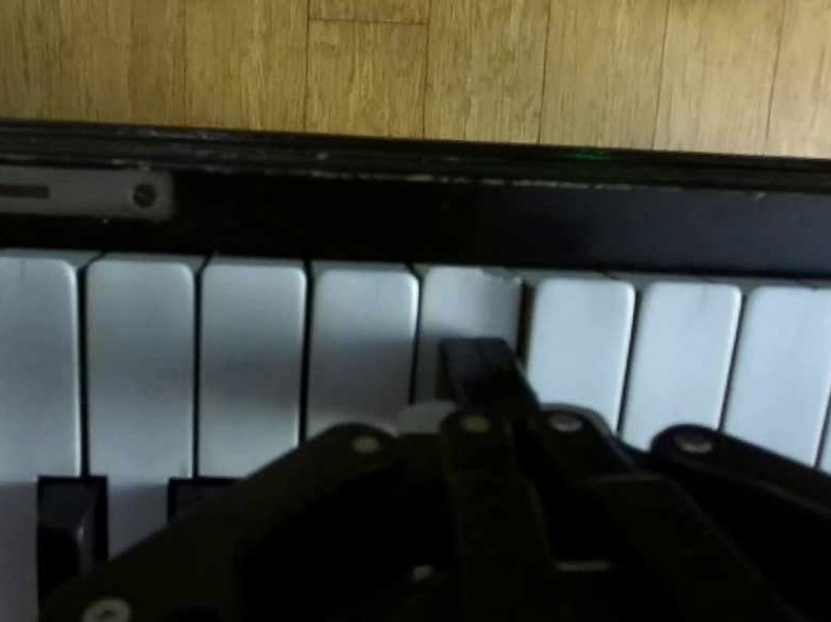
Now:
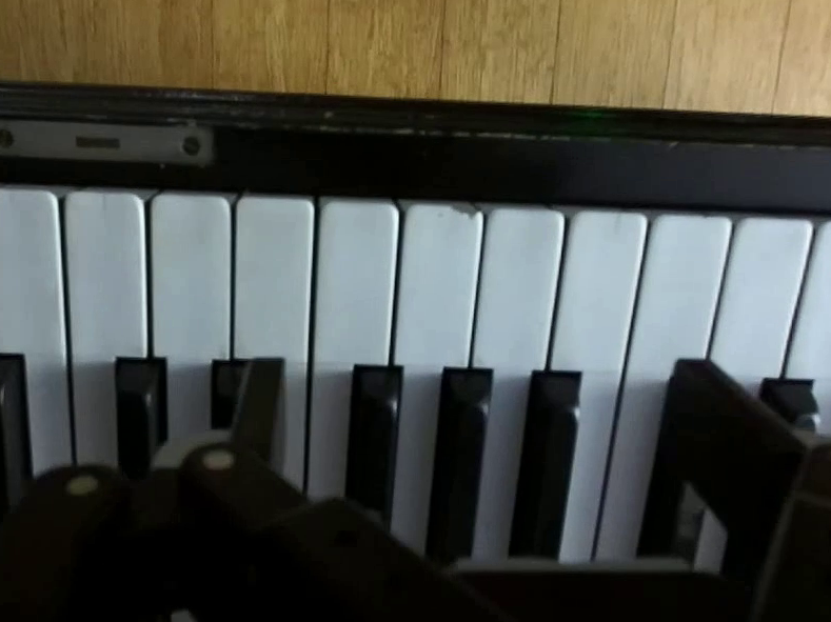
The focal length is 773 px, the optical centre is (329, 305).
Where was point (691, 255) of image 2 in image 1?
[796, 338]
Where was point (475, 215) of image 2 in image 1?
[514, 285]
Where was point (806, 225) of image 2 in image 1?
out of view
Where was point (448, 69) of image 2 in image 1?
[431, 115]
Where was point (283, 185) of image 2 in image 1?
[264, 247]
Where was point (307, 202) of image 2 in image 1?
[295, 269]
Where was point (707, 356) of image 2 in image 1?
[815, 466]
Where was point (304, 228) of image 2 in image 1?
[293, 303]
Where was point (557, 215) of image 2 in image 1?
[626, 286]
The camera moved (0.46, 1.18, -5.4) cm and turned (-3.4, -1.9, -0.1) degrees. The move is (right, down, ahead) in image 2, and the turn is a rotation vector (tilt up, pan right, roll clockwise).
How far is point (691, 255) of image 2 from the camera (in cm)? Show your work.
In image 1: (796, 338)
Lens distortion: small
With the camera's turn undone = (796, 338) rotated by (3.4, 1.9, 0.1) degrees = (831, 293)
Parallax in x = 831 - 691 = 140 px
Pixels from centre = 831 - 329 = 502 px
Depth = (focal length × move right - pixels from centre × move ahead) / parallax = (773 × 0.46 - 502 × (-5.4)) / 140 = (355.58 - (-2710.8)) / 140 = 3066.38 / 140 = 21.9 cm
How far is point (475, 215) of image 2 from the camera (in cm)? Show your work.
In image 1: (514, 285)
Lens distortion: small
With the camera's turn undone = (514, 285) rotated by (3.4, 1.9, 0.1) degrees = (542, 239)
Parallax in x = 542 - 475 = 67 px
Pixels from centre = 542 - 329 = 213 px
Depth = (focal length × move right - pixels from centre × move ahead) / parallax = (773 × 0.46 - 213 × (-5.4)) / 67 = (355.58 - (-1150.2)) / 67 = 1505.78 / 67 = 22.5 cm
